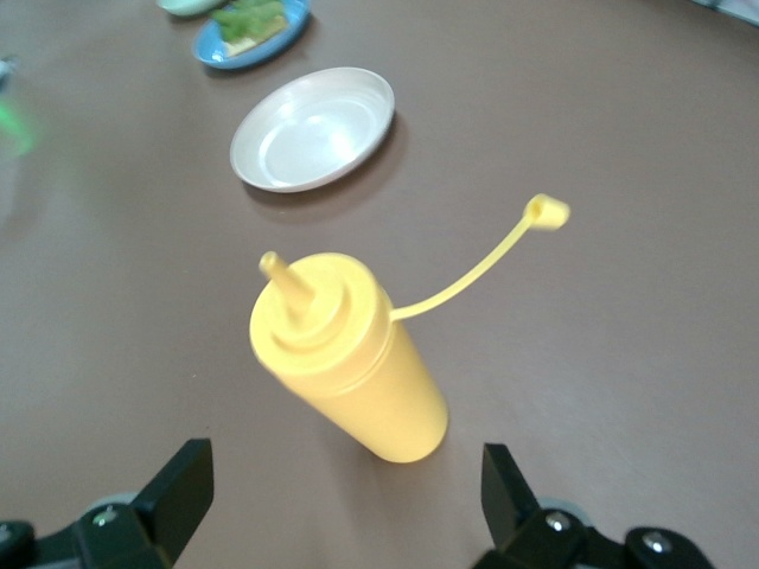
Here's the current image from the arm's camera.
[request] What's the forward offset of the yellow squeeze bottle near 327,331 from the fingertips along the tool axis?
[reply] around 2.4 cm
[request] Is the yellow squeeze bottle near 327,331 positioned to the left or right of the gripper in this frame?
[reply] left
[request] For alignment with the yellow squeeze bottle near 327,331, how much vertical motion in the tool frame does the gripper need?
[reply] up 3.9 cm
